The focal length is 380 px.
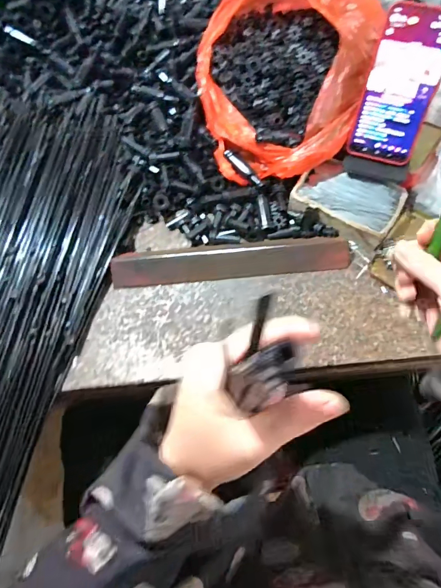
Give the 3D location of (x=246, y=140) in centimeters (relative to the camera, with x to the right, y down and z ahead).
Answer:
(3.4, -19.4, 46.2)

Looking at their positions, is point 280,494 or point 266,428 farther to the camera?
point 280,494

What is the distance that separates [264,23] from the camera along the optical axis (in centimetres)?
50.0

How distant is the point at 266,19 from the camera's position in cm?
49.9

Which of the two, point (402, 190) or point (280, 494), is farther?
point (402, 190)

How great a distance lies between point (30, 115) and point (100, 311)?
274mm

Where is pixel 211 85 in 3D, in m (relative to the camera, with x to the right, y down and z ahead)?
(-0.011, -0.265, 0.463)

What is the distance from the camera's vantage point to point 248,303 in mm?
457

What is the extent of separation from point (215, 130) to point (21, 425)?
403 mm

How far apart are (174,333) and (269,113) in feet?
0.979

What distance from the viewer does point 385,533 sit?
0.363 meters

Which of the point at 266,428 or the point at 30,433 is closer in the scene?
the point at 266,428

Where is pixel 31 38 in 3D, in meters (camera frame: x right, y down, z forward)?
(-0.301, -0.410, 0.590)

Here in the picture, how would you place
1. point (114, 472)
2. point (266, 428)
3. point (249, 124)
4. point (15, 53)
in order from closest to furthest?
point (266, 428) < point (114, 472) < point (249, 124) < point (15, 53)

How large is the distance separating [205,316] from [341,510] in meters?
0.260

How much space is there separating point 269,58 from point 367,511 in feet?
1.813

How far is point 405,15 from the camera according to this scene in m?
0.371

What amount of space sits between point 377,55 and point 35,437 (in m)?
0.552

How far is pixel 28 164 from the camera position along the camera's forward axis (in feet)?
1.546

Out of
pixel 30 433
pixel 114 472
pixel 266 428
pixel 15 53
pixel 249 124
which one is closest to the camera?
pixel 266 428

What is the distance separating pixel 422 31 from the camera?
1.229ft

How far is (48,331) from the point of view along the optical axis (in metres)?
0.434

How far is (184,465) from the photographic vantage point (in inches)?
9.00
